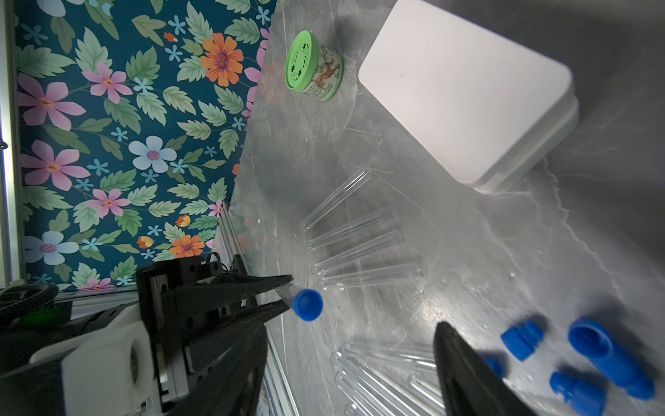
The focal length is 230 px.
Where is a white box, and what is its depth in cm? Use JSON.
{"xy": [483, 100], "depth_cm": 12.8}
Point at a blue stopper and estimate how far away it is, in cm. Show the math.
Position in the image: (523, 337)
Opposite edges: (509, 350), (538, 327)
Size in pixels = √((538 − 509)² + (350 − 327)²) = 37 px
Real size ≈ 2.2 cm
Distance from the camera = focal length × real size ÷ size in pixels = 230 × 2.2 ÷ 37 = 13.7 cm
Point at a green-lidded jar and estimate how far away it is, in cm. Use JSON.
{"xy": [315, 65], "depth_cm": 28.3}
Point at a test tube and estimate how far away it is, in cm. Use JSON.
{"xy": [363, 174], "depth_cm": 26.6}
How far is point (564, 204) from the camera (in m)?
0.14
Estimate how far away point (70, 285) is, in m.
0.62
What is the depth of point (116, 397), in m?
0.10
